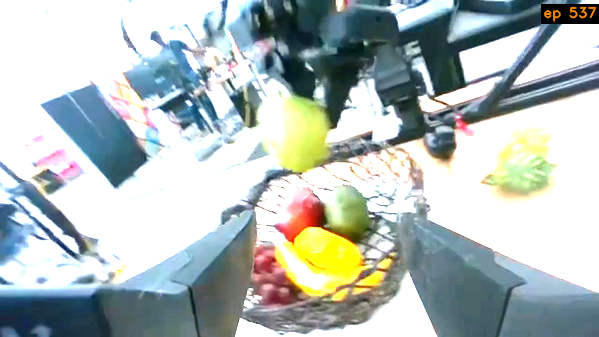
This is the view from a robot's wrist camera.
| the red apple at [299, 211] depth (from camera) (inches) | 18 |
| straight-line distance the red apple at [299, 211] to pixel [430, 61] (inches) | 29 |
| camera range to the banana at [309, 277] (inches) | 14 |
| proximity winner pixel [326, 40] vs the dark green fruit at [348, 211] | pixel [326, 40] |
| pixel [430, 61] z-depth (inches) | 37 |
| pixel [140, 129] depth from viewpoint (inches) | 193 |
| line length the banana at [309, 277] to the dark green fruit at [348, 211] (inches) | 4 |
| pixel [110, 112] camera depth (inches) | 181 |
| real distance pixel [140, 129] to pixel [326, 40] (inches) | 212 |
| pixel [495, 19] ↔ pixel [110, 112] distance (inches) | 203 |
